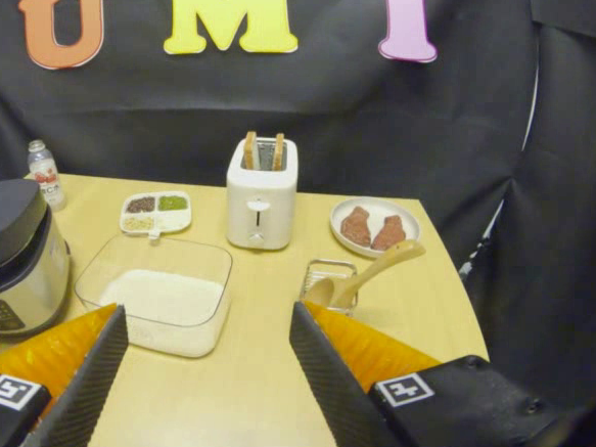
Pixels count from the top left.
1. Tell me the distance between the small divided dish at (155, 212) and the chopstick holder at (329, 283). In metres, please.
0.436
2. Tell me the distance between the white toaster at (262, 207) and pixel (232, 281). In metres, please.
0.153
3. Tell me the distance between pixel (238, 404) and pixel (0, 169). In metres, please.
1.130
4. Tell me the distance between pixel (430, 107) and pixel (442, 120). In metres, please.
0.054
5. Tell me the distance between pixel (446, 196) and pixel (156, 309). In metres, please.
0.885
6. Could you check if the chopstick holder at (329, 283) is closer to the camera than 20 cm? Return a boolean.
false
